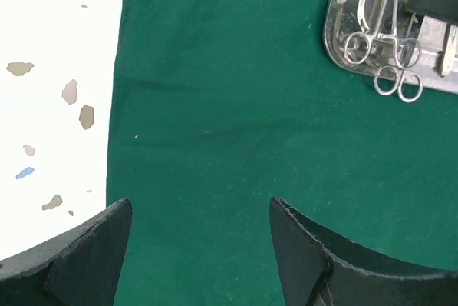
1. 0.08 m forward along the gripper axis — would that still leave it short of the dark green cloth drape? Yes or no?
Yes.
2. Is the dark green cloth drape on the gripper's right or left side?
right
